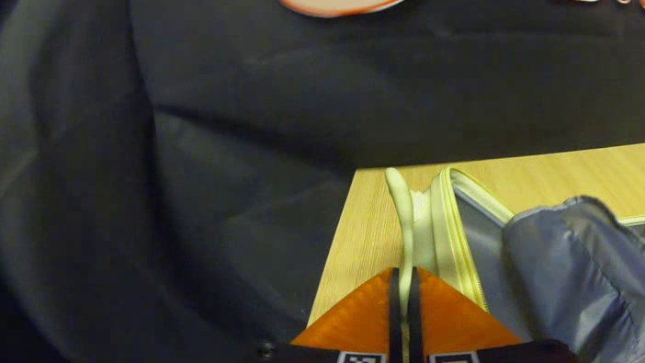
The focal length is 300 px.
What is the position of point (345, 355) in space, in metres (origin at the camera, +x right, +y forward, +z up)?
(0.002, 0.075, -0.060)

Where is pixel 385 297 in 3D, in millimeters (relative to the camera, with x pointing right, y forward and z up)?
(24, 116, -57)

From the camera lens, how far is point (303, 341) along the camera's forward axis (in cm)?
9.0

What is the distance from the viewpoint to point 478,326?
0.276 feet

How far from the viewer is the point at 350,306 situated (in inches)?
4.39

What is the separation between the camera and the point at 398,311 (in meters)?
0.10

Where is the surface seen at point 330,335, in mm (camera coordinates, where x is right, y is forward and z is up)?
(-1, 92, -62)

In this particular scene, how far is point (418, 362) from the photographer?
7.3cm

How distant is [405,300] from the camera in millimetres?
114

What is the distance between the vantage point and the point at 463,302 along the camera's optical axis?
102mm

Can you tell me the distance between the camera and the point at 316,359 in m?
0.07

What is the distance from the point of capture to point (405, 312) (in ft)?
0.35

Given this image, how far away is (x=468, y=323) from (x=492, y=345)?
0.055 ft
